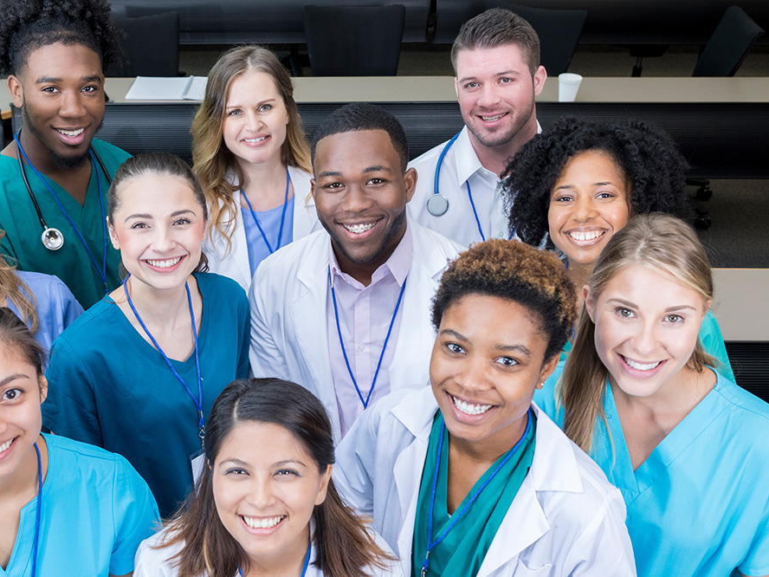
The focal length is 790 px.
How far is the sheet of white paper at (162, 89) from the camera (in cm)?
432.8
